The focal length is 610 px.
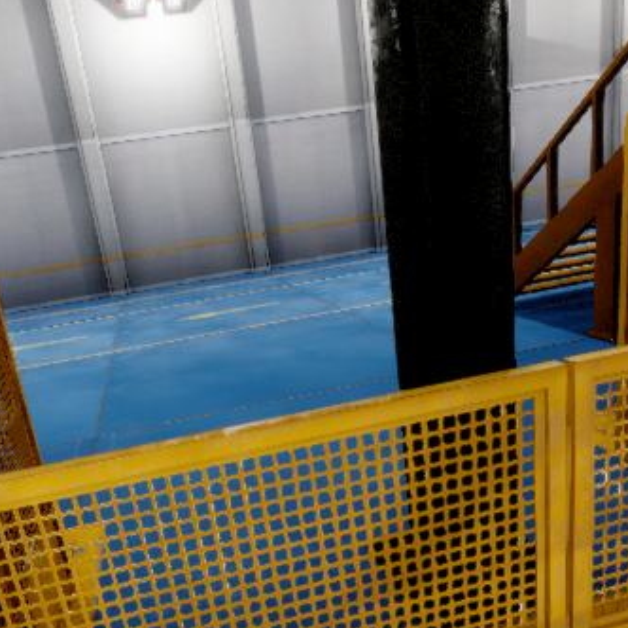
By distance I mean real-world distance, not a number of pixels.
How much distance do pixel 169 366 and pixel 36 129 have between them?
10.7 m

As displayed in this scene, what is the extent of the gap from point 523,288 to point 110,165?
1199 centimetres

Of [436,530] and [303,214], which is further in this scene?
[303,214]

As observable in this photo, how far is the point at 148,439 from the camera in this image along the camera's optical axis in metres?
5.67

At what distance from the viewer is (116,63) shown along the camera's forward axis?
1625cm

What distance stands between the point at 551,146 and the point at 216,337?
541 cm

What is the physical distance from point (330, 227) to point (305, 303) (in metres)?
7.07

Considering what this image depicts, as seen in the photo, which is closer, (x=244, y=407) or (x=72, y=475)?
(x=72, y=475)

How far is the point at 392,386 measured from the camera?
6401mm

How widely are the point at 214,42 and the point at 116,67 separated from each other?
2679 mm

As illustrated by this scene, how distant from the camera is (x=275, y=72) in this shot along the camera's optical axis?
17.4 m

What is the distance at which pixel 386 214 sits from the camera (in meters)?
3.00

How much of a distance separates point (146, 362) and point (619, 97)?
17.8m

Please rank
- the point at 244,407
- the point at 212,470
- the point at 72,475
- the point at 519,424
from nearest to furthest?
1. the point at 72,475
2. the point at 519,424
3. the point at 212,470
4. the point at 244,407

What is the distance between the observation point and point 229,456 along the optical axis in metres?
1.61

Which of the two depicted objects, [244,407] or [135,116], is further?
[135,116]

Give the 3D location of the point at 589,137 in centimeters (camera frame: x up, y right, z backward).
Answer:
(531, 840, -2037)

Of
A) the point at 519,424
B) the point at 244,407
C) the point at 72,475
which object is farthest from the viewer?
the point at 244,407

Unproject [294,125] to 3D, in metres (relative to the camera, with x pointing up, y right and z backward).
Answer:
(5.16, -0.67, -17.77)

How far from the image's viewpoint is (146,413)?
6465mm

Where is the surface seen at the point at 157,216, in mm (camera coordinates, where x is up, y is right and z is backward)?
(2640, -4451, -17076)

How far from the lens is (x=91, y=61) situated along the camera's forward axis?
52.8ft

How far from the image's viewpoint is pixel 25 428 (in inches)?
128
